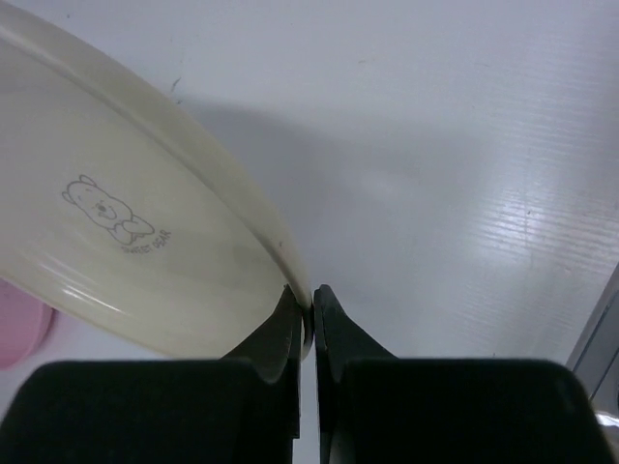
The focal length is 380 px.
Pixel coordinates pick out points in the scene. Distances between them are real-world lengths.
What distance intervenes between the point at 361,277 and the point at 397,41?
0.561ft

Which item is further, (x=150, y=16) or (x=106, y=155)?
(x=150, y=16)

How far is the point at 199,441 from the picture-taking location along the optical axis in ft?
0.098

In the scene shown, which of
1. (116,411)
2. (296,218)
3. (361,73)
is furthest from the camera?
(296,218)

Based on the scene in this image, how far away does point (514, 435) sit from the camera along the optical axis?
3.0 centimetres

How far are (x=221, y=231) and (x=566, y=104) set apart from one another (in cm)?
22.3

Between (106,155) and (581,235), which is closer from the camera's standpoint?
(106,155)

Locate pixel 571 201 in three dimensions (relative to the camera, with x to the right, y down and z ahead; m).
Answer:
(0.159, -0.022, 0.235)

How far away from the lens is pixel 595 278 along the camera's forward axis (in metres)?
0.234

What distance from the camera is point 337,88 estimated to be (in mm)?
282

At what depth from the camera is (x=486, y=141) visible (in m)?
0.249

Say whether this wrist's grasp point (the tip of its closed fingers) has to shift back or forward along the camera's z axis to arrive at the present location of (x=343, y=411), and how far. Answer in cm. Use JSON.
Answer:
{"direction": "back", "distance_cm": 10.0}

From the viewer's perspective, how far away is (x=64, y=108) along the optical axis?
0.410 feet

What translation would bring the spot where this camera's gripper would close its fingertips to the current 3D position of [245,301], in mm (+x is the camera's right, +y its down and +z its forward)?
(-29, 8, 23)

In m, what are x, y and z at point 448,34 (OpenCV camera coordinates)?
(0.088, -0.135, 0.252)

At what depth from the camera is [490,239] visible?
0.254 meters

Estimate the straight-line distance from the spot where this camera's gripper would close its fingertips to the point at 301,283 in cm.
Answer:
2.7

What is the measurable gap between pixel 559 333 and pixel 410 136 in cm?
16.2

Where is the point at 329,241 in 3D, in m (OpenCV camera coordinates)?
(0.010, 0.003, 0.295)

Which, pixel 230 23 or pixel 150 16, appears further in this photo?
pixel 150 16

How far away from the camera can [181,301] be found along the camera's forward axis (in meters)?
0.187

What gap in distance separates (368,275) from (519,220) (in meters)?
0.109

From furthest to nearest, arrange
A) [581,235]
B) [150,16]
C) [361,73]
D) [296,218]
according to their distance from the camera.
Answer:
1. [150,16]
2. [296,218]
3. [361,73]
4. [581,235]

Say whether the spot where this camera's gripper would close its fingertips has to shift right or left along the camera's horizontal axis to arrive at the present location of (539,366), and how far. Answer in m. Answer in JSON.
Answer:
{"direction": "right", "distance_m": 0.023}

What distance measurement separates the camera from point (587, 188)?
231 mm

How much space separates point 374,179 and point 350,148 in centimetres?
3.0

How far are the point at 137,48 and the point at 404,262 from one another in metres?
0.303
